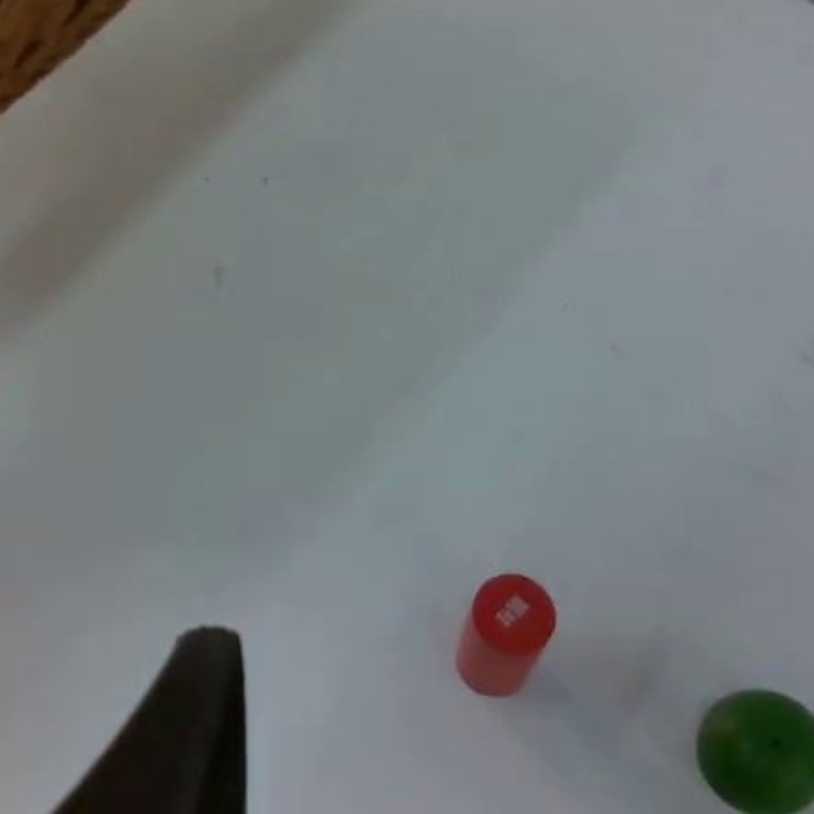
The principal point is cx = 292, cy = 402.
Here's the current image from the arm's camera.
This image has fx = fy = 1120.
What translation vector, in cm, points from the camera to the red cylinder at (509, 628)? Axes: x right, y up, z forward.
(7.5, -7.8, 38.9)

